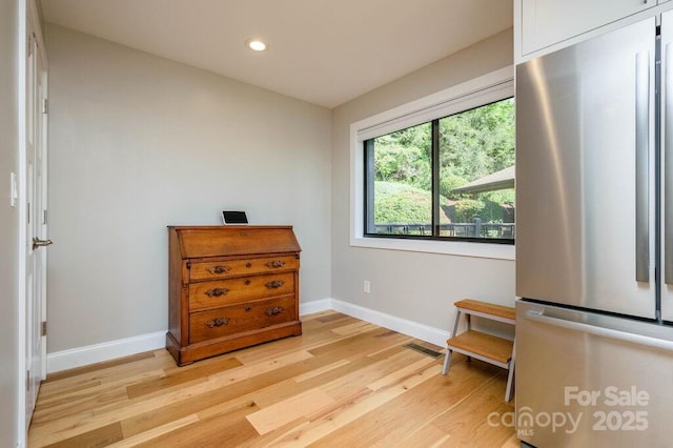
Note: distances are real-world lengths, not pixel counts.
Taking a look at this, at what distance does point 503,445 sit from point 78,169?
310 cm

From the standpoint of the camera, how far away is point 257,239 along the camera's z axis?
2754 millimetres

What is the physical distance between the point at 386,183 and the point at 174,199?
2.04 meters

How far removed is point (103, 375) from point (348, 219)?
97.2 inches

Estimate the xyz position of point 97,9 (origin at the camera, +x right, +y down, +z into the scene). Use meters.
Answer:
(-1.54, -1.38, 2.05)

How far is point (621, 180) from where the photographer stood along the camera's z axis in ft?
3.95

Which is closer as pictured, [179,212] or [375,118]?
[179,212]

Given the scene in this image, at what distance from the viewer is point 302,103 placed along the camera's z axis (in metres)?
3.55

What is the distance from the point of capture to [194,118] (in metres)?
2.80

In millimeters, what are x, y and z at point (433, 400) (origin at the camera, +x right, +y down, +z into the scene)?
(572, 1035, 1871)

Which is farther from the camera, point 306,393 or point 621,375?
point 306,393

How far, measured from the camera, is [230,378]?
212 cm

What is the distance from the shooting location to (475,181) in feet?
8.38

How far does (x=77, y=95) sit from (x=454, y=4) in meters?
2.65

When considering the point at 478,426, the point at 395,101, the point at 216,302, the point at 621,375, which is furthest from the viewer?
the point at 395,101

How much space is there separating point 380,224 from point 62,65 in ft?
9.50

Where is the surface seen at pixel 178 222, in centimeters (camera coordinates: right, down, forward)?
(-135, -1, 271)

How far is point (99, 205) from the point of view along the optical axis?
2.37m

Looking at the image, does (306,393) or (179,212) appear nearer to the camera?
(306,393)

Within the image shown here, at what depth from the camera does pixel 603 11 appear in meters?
1.32

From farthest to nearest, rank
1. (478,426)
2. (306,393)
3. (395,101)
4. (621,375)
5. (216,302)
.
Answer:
(395,101) → (216,302) → (306,393) → (478,426) → (621,375)

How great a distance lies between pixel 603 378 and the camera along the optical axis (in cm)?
123

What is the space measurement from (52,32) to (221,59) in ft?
3.62
